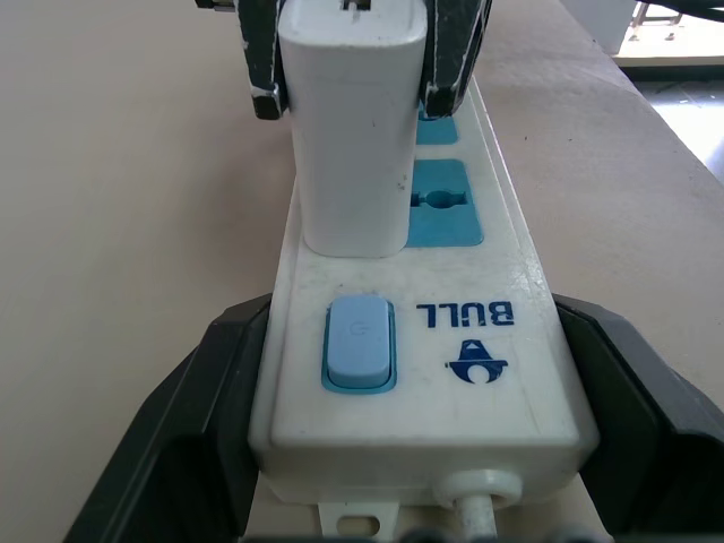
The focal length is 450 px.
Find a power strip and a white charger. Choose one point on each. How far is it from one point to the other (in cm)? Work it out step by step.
Power strip: at (421, 375), depth ≈ 7.9 cm
White charger: at (353, 123), depth ≈ 7.2 cm
Difference in the image plane ≈ 4.4 cm
Depth difference = 7.9 - 7.2 = 0.7 cm
Distance = √(difference in the image plane² + depth difference²) = √(4.4² + 0.7²) = 4.5 cm
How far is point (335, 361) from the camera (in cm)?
7.8
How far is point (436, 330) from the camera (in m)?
0.09
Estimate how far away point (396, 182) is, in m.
0.09
